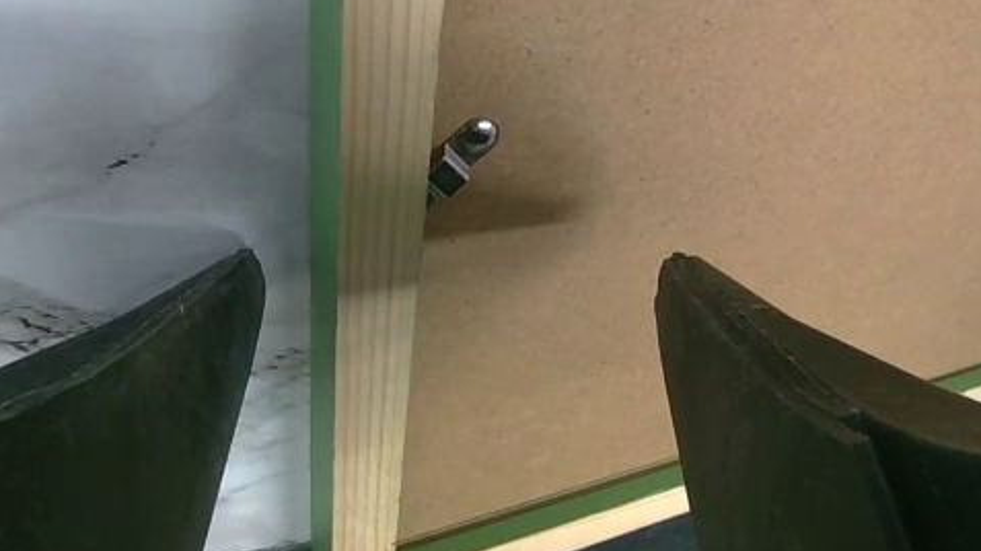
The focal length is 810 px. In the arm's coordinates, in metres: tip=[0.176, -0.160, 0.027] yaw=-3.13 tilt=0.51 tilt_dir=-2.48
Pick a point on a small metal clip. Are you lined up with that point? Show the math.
Small metal clip: at (453, 159)
Spot straight below the gripper: (445, 248)
Error right in the image ≈ 0.000 m
Error up in the image ≈ 0.022 m
Image right, in the arm's axes = (cos(yaw), sin(yaw)) = (cos(-3.13), sin(-3.13)) = (-1.000, -0.012)
Image up, in the arm's axes = (-sin(yaw), cos(yaw)) = (0.012, -1.000)
Move = error right × image right + error up × image up = 0.000 × (-1.000, -0.012) + 0.022 × (0.012, -1.000) = (0.000, -0.022) m
New position = tip + move = (0.176, -0.160) + (0.000, -0.022) = (0.176, -0.182) m
Length of the move = √(0.000² + (-0.022)²) = 0.022 m
Lined up (within 0.02 m)? 0.022 ≥ 0.02, so no
